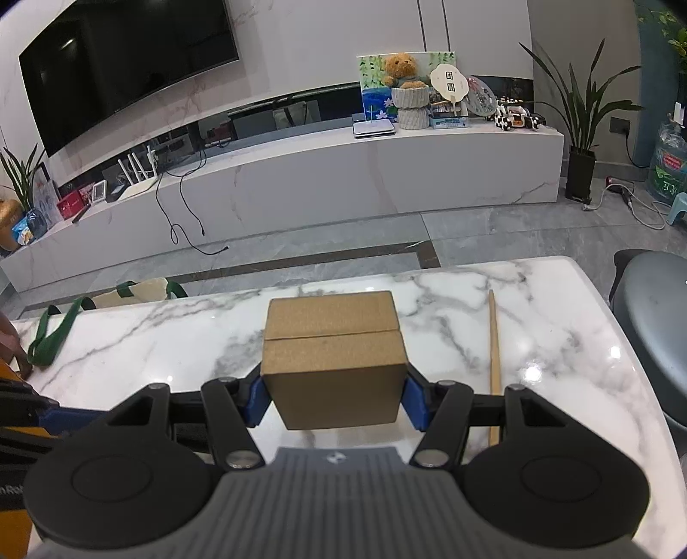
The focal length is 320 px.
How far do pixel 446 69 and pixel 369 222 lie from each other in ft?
2.24

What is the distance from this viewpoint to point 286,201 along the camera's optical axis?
3.741 ft

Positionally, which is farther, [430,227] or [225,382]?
[430,227]

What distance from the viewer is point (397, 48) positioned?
3.149ft

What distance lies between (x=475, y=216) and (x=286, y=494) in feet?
3.91

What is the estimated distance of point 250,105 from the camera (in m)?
1.15

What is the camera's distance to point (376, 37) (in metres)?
0.93

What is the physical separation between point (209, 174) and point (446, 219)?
87.4 centimetres

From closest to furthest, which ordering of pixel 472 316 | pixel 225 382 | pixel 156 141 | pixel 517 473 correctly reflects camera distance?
pixel 517 473, pixel 225 382, pixel 472 316, pixel 156 141

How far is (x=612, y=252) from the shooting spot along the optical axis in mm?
811

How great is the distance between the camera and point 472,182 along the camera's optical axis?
1.06 meters

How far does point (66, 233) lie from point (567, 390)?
1.91 m

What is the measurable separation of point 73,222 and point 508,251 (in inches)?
74.41

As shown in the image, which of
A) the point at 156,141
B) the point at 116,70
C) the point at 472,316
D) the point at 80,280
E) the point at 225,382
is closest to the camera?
the point at 225,382

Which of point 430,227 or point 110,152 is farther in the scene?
point 110,152

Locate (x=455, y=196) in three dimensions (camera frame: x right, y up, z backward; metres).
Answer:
(0.432, 0.345, -1.101)

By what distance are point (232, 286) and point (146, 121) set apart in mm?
917

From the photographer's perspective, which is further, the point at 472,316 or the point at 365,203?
the point at 365,203

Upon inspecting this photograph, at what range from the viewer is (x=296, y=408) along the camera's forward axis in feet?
0.41

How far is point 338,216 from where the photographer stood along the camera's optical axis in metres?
1.18

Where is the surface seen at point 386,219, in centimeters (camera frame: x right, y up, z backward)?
(17.6, 25.4, -114.8)

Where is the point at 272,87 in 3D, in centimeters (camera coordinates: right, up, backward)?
(-25.8, 79.8, -108.1)

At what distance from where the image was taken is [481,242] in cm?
96.4
